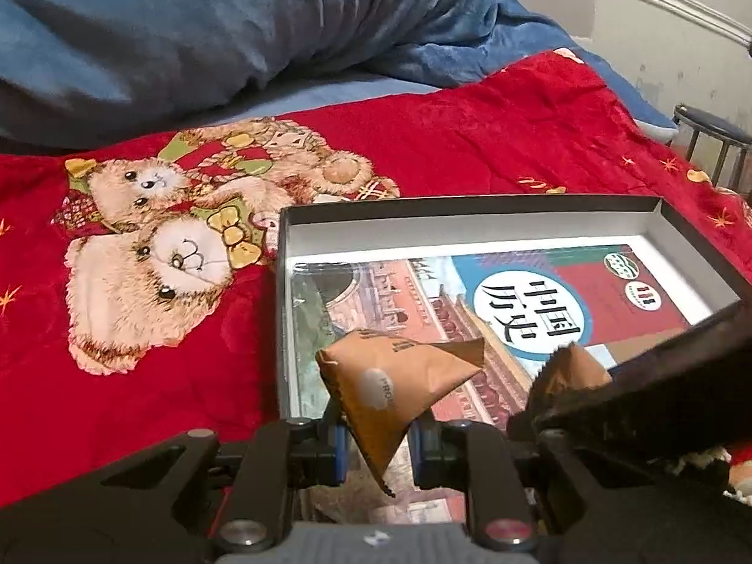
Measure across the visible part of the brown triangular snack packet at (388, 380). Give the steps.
Real size ≈ 3.3 cm
Edge pixels: (336, 341), (426, 409)
Size in pixels = √((426 − 336)² + (409 − 341)²) = 113 px
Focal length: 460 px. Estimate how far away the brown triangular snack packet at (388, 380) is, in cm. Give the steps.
Depth = focal length × real size ÷ size in pixels = 460 × 3.3 ÷ 113 = 13.4 cm
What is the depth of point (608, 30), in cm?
111.8
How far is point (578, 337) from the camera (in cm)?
25.8
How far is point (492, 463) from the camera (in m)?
0.084
